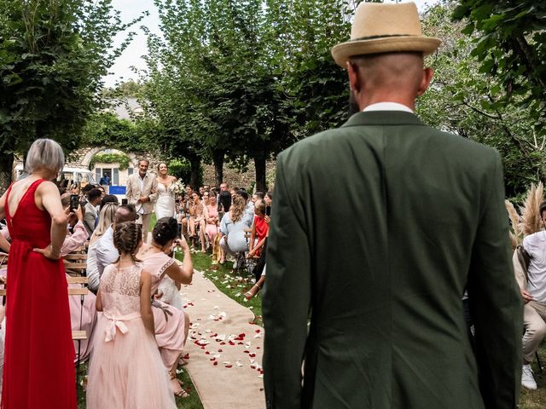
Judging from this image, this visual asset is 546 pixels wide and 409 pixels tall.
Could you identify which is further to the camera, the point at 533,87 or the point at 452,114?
the point at 452,114

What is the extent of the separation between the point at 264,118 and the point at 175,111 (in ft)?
29.8

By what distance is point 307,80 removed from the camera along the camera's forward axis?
10125 millimetres

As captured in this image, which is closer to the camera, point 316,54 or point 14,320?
point 14,320

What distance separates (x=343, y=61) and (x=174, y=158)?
34146 millimetres

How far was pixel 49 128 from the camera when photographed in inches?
533

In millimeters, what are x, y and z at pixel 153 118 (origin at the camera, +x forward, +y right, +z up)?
(33125, -6928, 5005)

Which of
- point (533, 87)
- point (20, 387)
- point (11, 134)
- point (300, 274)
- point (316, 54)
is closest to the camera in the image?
point (300, 274)

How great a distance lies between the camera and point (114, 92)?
605 inches

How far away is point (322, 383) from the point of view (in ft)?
5.66

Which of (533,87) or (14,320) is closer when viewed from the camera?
(14,320)

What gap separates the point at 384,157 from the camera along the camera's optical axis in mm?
1735

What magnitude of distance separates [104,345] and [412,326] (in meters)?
3.35

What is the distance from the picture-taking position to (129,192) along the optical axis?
12078 mm

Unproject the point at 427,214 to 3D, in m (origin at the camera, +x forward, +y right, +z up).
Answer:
(1.72, 0.46, -0.03)

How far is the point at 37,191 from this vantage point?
13.6 feet

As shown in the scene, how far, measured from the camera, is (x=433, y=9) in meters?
19.2

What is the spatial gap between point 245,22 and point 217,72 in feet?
7.32

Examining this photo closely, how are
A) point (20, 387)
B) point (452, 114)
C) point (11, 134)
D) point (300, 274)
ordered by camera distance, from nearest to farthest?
point (300, 274), point (20, 387), point (11, 134), point (452, 114)

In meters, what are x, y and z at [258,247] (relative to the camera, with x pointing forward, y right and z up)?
(10.73, -0.28, -0.81)

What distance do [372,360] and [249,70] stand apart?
59.3ft

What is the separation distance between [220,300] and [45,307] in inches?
237

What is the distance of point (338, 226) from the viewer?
1731 millimetres
